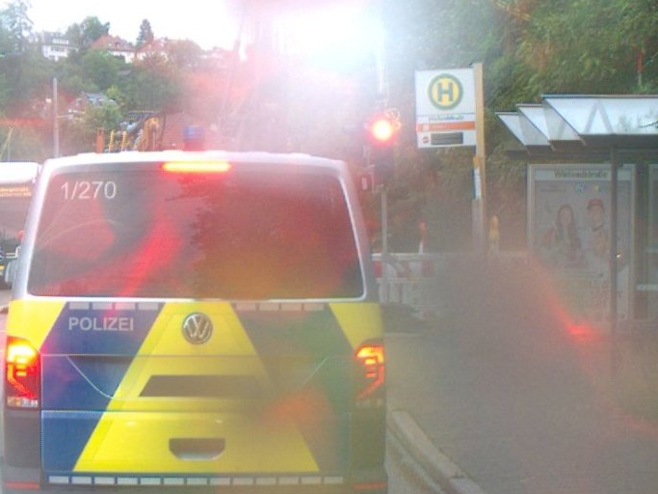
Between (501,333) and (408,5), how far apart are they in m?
15.0

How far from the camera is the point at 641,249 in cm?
1954

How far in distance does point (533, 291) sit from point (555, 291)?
32 cm

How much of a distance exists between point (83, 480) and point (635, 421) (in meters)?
6.98

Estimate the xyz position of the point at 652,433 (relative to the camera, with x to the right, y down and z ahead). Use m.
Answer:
(2.43, 1.35, 12.13)

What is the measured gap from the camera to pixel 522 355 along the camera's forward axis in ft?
61.1

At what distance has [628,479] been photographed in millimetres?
10026

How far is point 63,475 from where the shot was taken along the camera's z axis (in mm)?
6889

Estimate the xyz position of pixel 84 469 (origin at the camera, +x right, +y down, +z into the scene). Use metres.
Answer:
(-1.09, 0.95, 6.91)

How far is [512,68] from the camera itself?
28.0 meters

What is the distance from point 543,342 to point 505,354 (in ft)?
8.71

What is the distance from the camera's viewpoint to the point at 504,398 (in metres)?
14.4

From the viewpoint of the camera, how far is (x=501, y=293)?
928 inches

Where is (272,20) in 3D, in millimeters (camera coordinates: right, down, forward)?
(-2151, -8081, 58369)

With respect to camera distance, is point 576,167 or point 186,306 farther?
point 576,167

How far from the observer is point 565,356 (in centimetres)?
1851

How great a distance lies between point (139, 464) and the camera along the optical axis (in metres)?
6.92

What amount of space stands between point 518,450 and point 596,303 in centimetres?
851

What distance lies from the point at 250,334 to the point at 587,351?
42.2 ft

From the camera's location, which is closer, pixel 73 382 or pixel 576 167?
pixel 73 382
